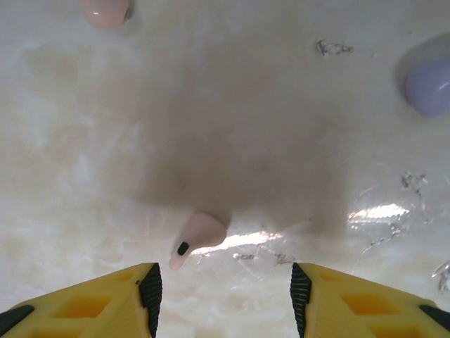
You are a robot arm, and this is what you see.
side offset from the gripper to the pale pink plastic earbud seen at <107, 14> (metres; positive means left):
0.043
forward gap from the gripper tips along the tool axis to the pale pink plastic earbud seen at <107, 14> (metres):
0.045
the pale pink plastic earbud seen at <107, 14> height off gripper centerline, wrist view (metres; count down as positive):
-0.081
